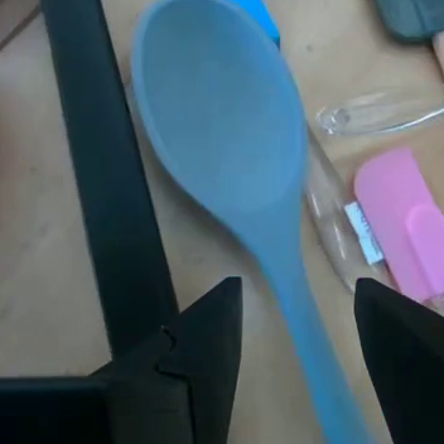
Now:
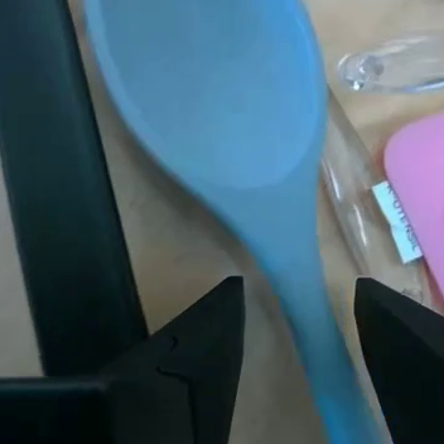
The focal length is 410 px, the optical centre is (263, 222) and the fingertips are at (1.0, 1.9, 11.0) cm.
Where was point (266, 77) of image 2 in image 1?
[262, 130]
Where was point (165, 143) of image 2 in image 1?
[188, 173]
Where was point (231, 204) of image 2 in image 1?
[236, 220]
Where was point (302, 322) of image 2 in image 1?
[292, 313]
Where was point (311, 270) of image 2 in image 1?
[297, 271]
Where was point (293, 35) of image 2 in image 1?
[281, 100]
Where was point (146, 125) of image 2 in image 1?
[174, 159]
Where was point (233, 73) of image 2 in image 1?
[239, 128]
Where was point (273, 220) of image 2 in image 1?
[268, 231]
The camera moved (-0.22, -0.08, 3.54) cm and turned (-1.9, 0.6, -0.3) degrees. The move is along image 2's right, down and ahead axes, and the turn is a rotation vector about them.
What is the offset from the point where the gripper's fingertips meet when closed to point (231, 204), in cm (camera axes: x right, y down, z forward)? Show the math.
In image 1: (236, 220)
Lens distortion: small
Corrected for the turn = (236, 220) rotated by (1.9, -0.6, 0.3) degrees = (232, 206)
Parallax in y = 206 - 204 = 2 px, too small to triangulate
Depth by eye ≈ 9.2 cm
Right of the camera = (x - centre x) × depth / focal length = (231 - 263) × 9.2 / 410 = -0.7 cm
Down from the camera = (y - centre y) × depth / focal length = (204 - 222) × 9.2 / 410 = -0.4 cm
From the fingertips = (right, down, depth) - fingertips = (-0.7, -0.4, 9.2) - (1.0, 1.9, 11.0) = (-1.7, -2.3, -1.8) cm
Between the fingers? no
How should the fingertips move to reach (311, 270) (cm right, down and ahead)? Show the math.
In image 1: (297, 271)
Lens distortion: small
Corrected for the turn = (297, 271) rotated by (1.9, -0.6, 0.3) degrees = (292, 257)
Parallax in x = 292 - 311 = -19 px
Pixels from centre = 292 - 263 = 29 px
Depth = (focal length × move right - pixels from centre × move ahead) / parallax = (410 × (-0.22) - 29 × 3.54) / (-19) = (-90.2 - 102.66) / (-19) = -192.86 / (-19) = 10.2 cm
Right of the camera = (x - centre x) × depth / focal length = (311 - 263) × 10.2 / 410 = 1.2 cm
Down from the camera = (y - centre y) × depth / focal length = (270 - 222) × 10.2 / 410 = 1.2 cm
From the fingertips = (right, down, depth) - fingertips = (1.2, 1.2, 10.2) - (1.0, 1.9, 11.0) = (0.2, -0.7, -0.8) cm
Between the fingers? yes
